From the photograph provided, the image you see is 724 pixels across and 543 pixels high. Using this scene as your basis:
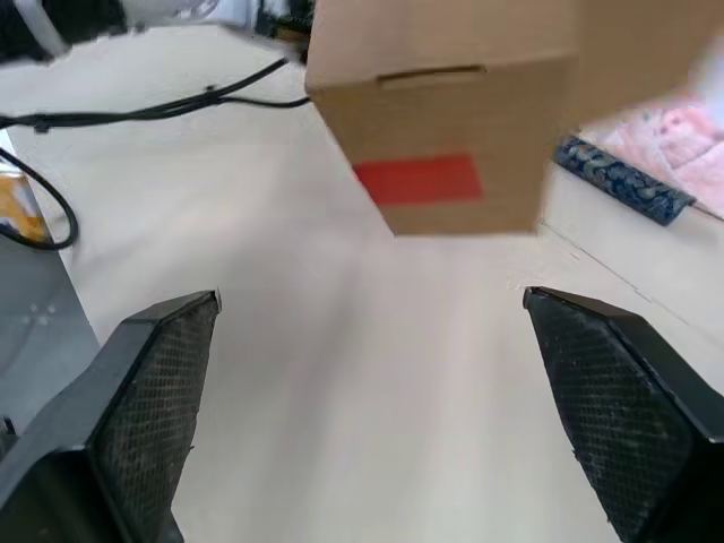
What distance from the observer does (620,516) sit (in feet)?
0.223

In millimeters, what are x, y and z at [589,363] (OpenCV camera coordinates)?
(41, 16, 76)

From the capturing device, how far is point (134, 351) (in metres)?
0.067

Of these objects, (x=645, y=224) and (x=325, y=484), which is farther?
(x=645, y=224)

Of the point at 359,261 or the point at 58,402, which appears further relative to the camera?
the point at 359,261

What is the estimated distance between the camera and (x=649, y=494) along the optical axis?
2.45 inches

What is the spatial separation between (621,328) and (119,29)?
1.023 feet

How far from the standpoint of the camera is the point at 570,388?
8.3cm

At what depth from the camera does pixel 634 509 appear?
65 mm

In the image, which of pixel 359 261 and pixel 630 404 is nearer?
pixel 630 404

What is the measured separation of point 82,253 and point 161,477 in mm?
304

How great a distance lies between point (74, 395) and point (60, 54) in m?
0.290

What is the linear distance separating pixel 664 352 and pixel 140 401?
0.256 ft

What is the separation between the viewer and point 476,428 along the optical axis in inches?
10.12

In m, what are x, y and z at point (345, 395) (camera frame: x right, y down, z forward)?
(-0.005, 0.072, 0.261)

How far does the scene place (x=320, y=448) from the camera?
0.238 metres

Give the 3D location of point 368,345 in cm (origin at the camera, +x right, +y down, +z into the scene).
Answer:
(0.9, 4.8, 28.9)

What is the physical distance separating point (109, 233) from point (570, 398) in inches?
13.60

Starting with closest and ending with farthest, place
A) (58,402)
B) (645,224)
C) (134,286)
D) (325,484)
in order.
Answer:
1. (58,402)
2. (325,484)
3. (134,286)
4. (645,224)

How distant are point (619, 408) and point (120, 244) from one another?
0.342 m

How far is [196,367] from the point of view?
0.087m

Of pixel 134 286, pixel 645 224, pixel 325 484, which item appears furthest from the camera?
pixel 645 224

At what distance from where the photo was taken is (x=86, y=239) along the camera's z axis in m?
0.330
